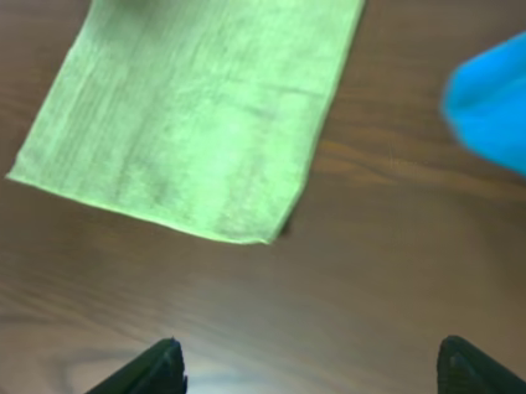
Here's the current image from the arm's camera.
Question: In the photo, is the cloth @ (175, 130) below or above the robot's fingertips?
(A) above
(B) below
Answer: (A)

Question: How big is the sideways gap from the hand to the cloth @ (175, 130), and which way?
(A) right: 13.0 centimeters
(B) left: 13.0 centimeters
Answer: (B)

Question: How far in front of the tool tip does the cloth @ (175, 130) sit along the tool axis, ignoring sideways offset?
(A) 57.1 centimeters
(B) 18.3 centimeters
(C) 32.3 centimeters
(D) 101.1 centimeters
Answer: (C)

